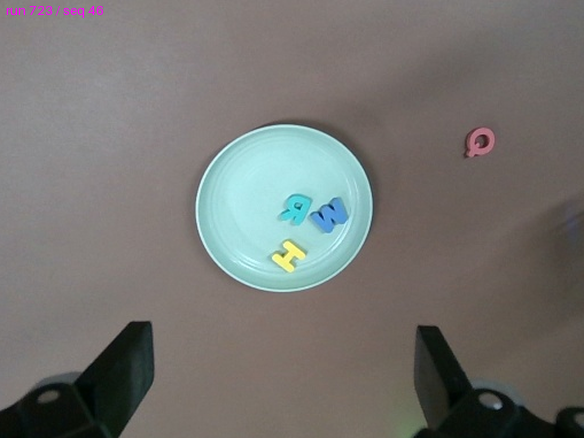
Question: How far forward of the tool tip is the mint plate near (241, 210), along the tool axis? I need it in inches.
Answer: That'd be 14.0 inches.

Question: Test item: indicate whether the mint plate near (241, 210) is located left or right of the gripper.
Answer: I'm going with left.

